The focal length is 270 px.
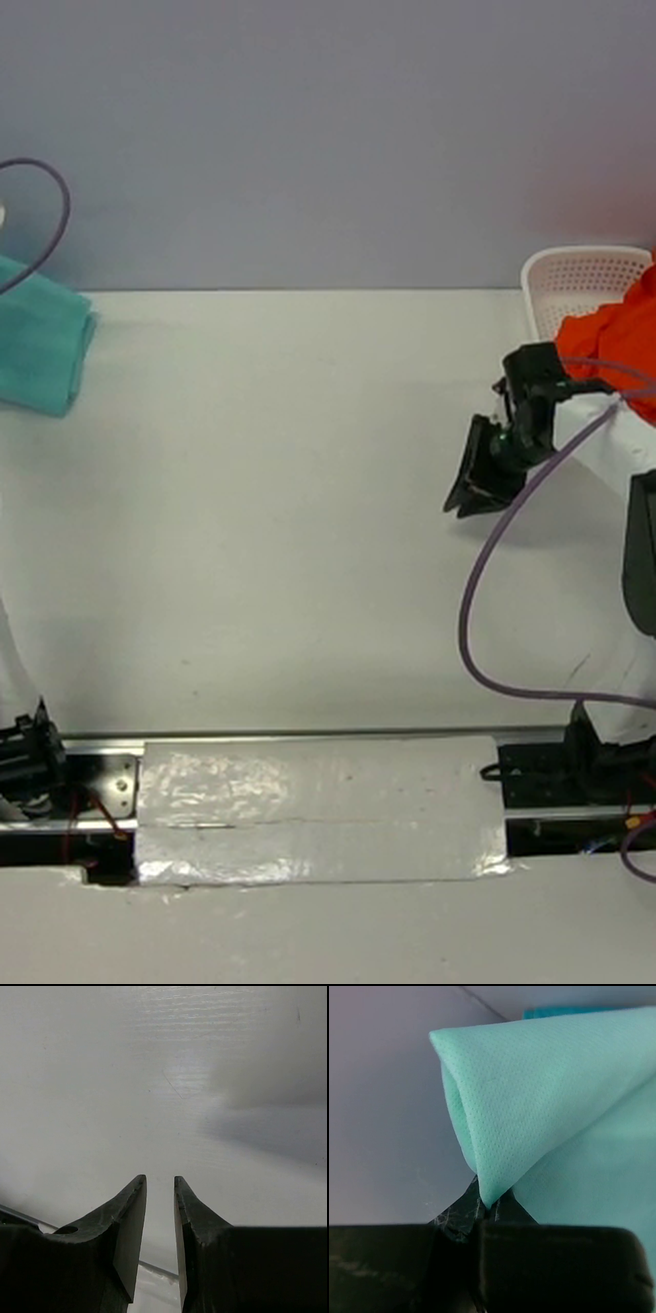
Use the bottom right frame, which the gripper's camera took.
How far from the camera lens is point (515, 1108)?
0.374 feet

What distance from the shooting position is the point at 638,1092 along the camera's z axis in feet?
0.57

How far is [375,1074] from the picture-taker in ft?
0.63

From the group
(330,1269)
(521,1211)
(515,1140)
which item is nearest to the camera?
(330,1269)

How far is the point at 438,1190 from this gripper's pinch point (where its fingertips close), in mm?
102

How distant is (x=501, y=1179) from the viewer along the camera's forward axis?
0.363 feet

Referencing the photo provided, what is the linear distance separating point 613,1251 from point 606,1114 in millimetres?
164

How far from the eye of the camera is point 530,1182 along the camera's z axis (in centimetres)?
16.8

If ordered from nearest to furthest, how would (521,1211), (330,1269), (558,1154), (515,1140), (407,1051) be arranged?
(330,1269) < (521,1211) < (515,1140) < (558,1154) < (407,1051)

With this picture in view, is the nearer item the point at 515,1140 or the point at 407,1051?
the point at 515,1140

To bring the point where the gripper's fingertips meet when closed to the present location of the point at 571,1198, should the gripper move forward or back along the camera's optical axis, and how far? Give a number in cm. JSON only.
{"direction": "forward", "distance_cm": 2.9}

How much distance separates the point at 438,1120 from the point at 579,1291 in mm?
216

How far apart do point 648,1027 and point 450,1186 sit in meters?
0.19

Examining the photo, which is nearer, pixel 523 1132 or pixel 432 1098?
pixel 523 1132

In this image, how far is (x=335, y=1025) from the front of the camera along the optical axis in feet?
0.56

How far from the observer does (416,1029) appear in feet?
0.69

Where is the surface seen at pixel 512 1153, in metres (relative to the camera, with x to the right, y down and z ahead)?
(0.009, 0.002, 0.112)

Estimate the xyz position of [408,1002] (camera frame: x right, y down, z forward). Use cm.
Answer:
(-6.4, -11.2, 20.6)

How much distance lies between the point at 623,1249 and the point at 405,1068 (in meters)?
0.21

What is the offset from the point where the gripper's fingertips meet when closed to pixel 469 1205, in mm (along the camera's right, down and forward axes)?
(-9, 2, -50)

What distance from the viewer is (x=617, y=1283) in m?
0.03

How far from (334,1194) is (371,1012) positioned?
12.6 cm

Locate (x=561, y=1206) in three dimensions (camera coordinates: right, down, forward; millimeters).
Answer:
(46, 38, 176)

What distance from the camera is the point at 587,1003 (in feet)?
0.75

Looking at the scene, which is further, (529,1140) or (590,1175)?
(590,1175)

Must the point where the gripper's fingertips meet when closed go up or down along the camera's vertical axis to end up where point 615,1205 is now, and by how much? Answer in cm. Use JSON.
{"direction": "down", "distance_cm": 2.2}

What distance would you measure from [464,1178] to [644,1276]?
23.3 cm
